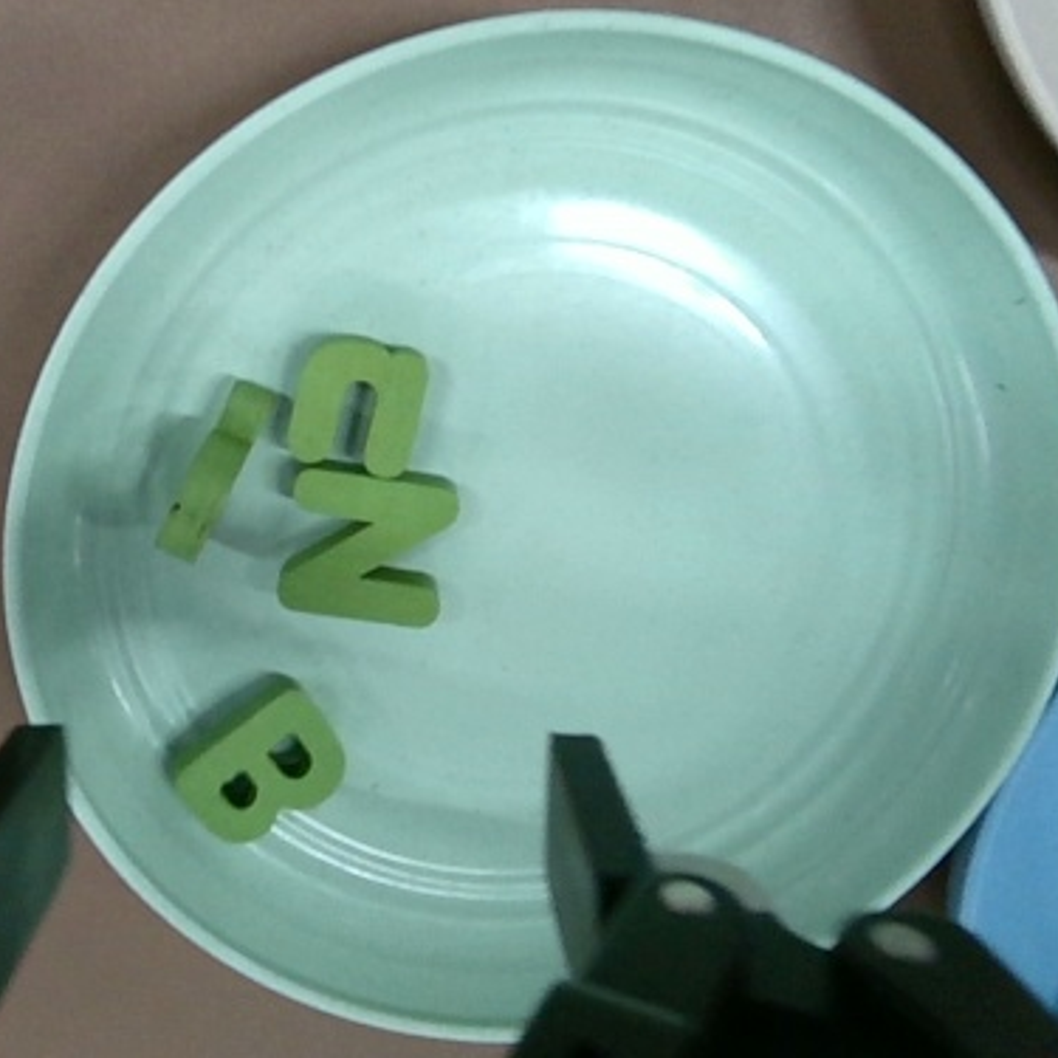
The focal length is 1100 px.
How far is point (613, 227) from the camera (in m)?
0.198
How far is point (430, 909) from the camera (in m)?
0.224
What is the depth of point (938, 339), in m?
0.201
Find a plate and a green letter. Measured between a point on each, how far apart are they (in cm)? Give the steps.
Plate: at (751, 424), depth ~ 21.0 cm
Green letter: at (339, 576), depth ~ 20.2 cm
Offset in the image plane ~ 8.4 cm
Depth offset = 21.0 - 20.2 = 0.8 cm
Straight-line distance = sqrt(offset in the image plane**2 + depth offset**2) = sqrt(8.4**2 + 0.8**2) = 8.4 cm
